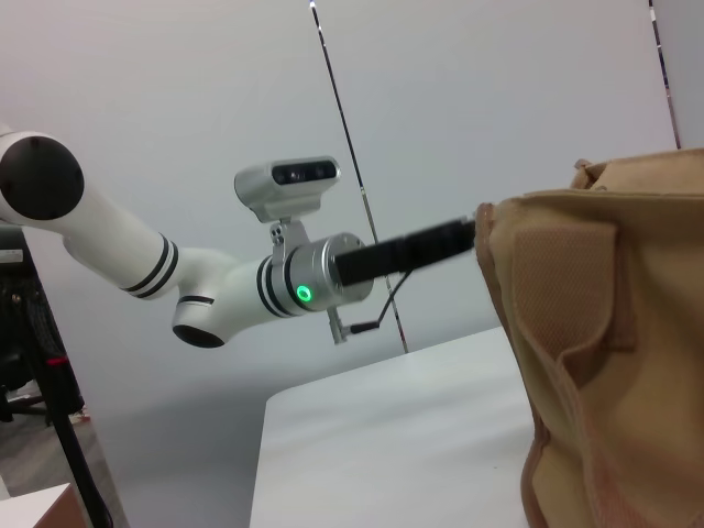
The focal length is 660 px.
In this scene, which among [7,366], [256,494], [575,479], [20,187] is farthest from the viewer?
[7,366]

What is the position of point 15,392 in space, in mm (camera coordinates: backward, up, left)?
(-3184, -599, 1626)

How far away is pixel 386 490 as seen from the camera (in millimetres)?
519

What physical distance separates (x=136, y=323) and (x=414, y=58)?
0.477 metres

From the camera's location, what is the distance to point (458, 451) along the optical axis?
0.551 m

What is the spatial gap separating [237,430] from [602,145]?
0.599 metres

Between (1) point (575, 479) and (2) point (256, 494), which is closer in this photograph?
(1) point (575, 479)

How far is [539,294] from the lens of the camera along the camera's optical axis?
1.047 feet

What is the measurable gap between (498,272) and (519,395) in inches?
12.72

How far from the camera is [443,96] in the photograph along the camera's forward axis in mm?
847

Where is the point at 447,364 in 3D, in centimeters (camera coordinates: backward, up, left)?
(-76.7, -11.4, -10.1)

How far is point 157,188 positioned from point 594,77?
56.9 cm

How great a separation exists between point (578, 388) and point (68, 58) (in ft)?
2.380

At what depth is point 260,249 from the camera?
84.8cm

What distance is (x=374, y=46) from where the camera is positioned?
2.728 ft

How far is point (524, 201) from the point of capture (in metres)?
0.331

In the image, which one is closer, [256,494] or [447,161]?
[256,494]

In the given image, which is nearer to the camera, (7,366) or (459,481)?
(459,481)

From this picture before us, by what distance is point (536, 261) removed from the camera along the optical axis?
320 millimetres

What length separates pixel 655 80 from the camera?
865mm

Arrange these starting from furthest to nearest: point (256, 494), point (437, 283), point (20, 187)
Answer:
point (437, 283) > point (256, 494) > point (20, 187)

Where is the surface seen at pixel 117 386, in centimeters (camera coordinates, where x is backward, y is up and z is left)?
(-83.6, -15.1, 30.2)

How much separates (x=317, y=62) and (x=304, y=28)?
0.043 m
